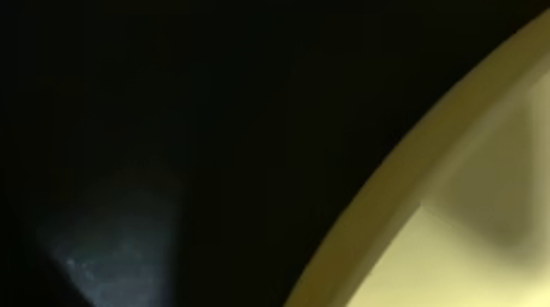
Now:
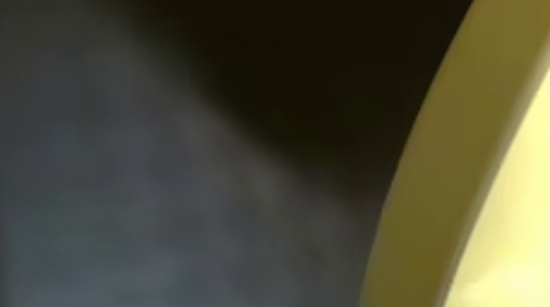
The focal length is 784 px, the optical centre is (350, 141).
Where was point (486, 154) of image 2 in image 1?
moved
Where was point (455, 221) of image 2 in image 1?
moved
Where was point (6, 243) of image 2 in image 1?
out of view
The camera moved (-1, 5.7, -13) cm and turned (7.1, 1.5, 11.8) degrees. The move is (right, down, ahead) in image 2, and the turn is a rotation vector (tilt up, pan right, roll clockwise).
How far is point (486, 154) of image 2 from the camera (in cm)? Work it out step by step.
Same point in image 1: it moved, so can't triangulate
Depth ≈ 7.4 cm
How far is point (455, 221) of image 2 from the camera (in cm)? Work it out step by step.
Same point in image 1: it moved, so can't triangulate
Depth ≈ 7.4 cm
